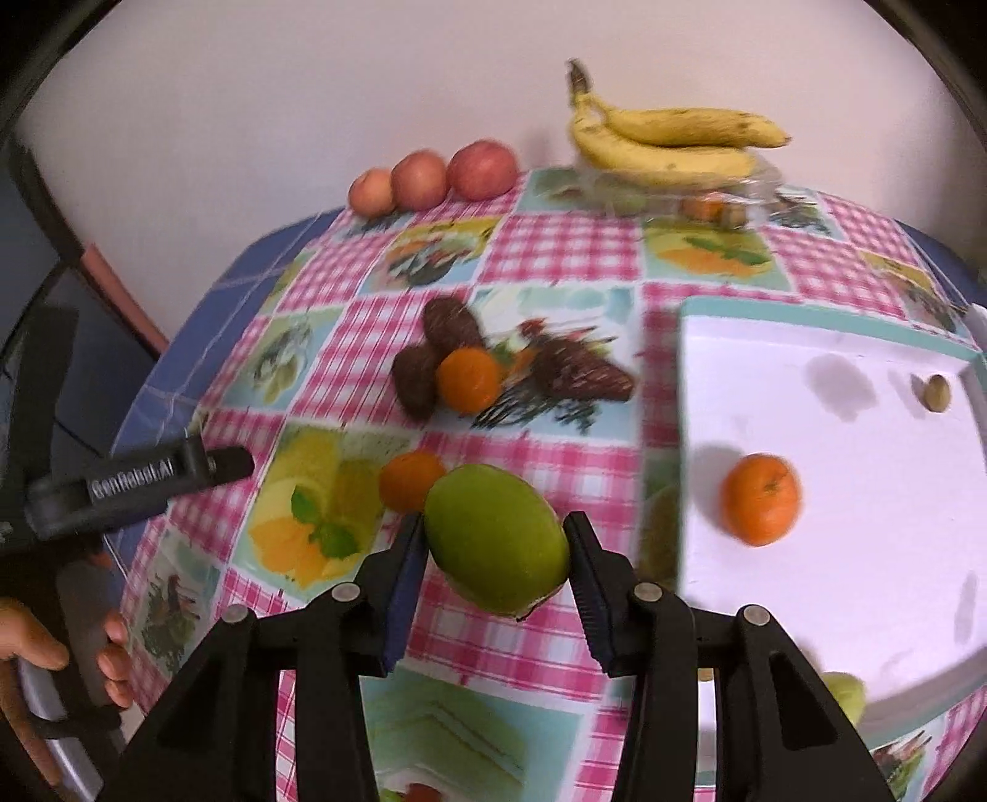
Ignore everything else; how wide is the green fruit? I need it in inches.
About 1.4 inches
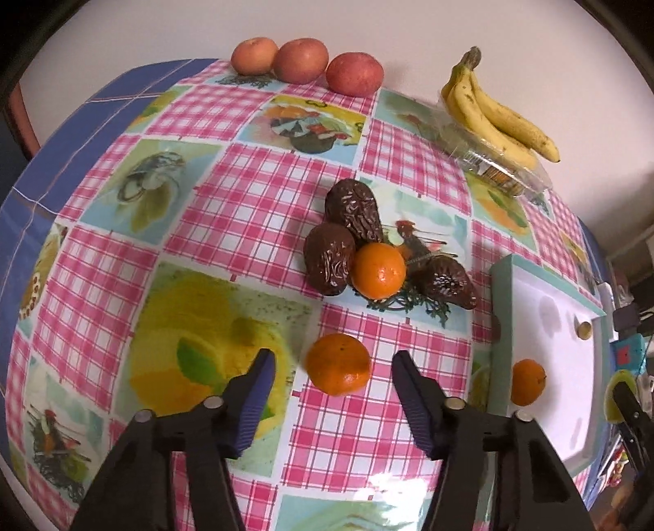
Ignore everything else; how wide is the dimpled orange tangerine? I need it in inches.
About 1.4 inches
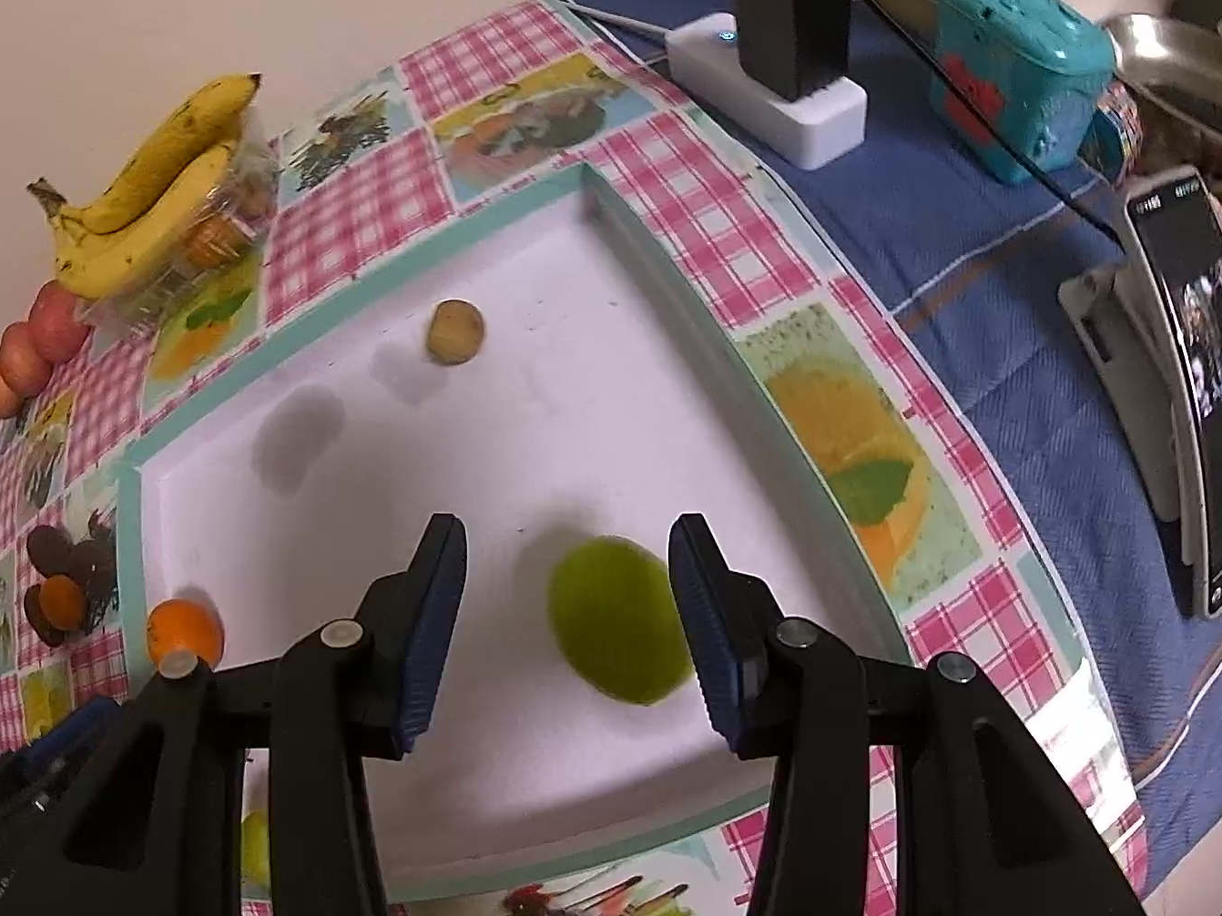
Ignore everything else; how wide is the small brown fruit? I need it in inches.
About 0.9 inches
